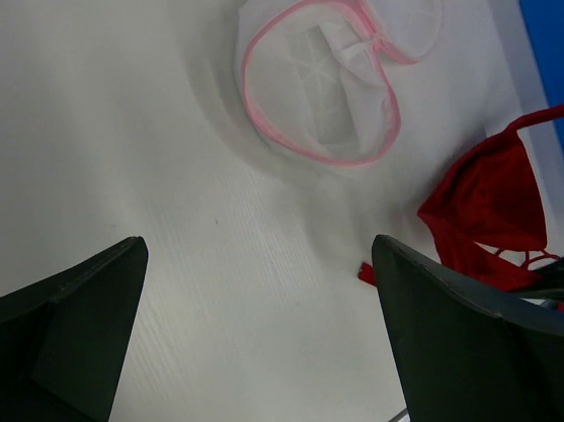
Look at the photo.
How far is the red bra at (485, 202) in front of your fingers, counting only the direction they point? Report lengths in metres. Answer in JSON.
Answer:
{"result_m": 0.199}
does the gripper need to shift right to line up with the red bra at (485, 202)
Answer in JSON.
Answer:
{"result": true}
